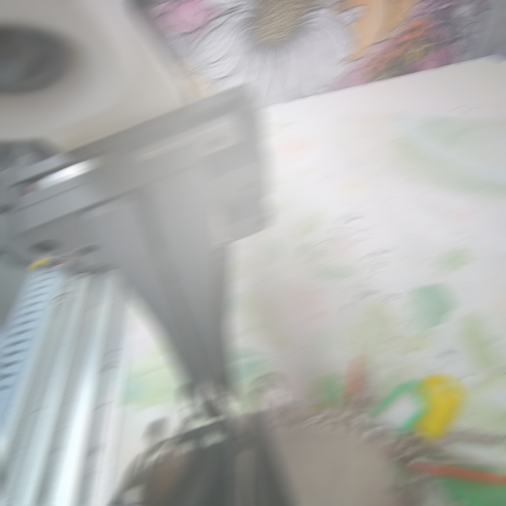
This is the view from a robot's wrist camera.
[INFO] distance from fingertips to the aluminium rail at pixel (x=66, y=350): 235 millimetres
